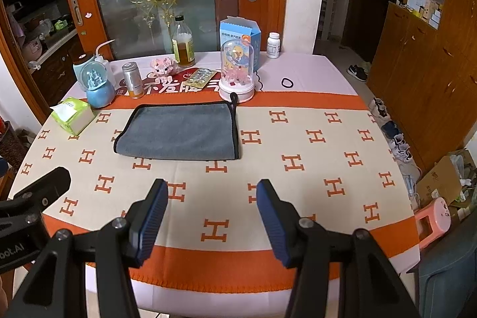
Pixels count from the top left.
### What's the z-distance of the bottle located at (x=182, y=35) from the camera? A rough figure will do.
~66 centimeters.

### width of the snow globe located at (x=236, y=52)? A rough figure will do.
~9 centimeters.

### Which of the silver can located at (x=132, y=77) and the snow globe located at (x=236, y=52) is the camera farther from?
The silver can.

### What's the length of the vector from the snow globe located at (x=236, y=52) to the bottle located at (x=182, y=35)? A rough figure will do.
~27 centimeters.

